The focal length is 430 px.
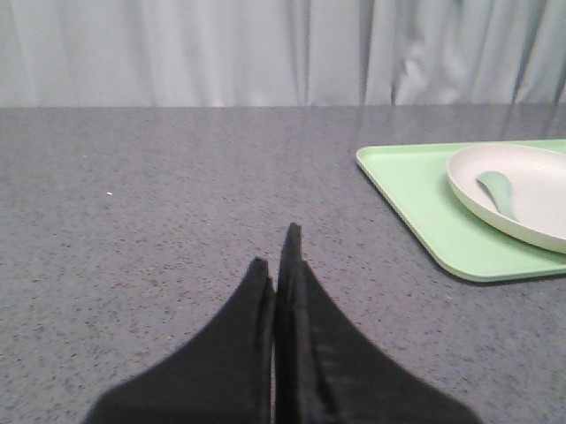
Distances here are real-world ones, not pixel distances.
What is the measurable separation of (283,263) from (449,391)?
0.224m

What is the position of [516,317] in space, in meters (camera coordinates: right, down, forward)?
(0.190, 0.102, 0.356)

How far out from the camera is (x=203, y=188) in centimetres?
50.7

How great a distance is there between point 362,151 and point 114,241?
0.337 m

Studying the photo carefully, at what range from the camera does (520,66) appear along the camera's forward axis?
83.8 centimetres

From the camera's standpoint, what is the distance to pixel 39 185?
494mm

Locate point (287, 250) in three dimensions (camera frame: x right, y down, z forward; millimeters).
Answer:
(1, 17, 127)

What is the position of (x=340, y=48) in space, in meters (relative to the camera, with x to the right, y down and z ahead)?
(0.097, -0.245, 0.737)

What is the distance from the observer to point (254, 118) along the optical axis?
713mm

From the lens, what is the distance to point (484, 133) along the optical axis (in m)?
0.709

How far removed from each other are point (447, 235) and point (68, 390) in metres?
0.358

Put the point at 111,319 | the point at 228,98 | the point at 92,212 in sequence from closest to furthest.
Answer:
the point at 111,319 < the point at 92,212 < the point at 228,98

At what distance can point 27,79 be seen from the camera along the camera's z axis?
667mm

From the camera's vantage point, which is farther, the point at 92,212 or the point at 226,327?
the point at 92,212

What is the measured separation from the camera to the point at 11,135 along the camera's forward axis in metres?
0.602

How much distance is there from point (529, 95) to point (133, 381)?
97.4 centimetres

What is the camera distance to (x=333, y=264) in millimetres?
398

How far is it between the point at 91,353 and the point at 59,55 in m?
0.521

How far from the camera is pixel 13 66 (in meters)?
0.654

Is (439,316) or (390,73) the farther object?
(390,73)

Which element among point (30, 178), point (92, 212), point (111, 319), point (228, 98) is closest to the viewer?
point (111, 319)

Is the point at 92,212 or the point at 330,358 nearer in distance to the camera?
the point at 330,358

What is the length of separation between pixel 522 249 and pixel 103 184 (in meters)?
0.455
